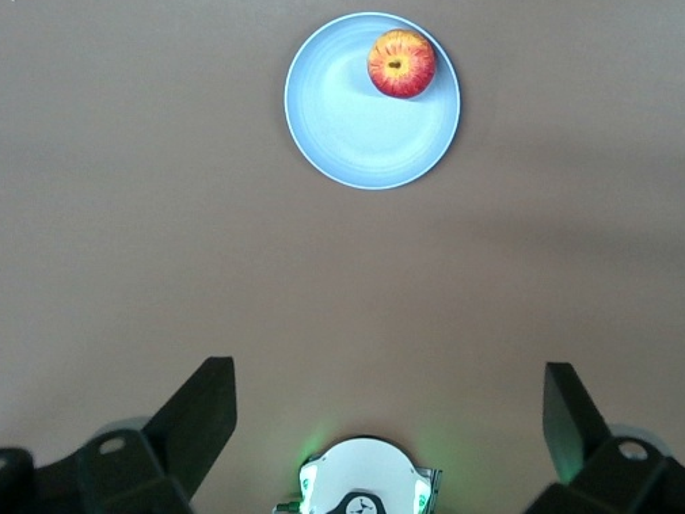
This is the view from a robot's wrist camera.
Moving forward 10 in along where it's aimed, does the hand stay short of the apple?
Answer: yes
How far vertically does the apple sit from the gripper's forward line, in the gripper's own frame? Tell me briefly.
Answer: Around 6.5 in up, I think.
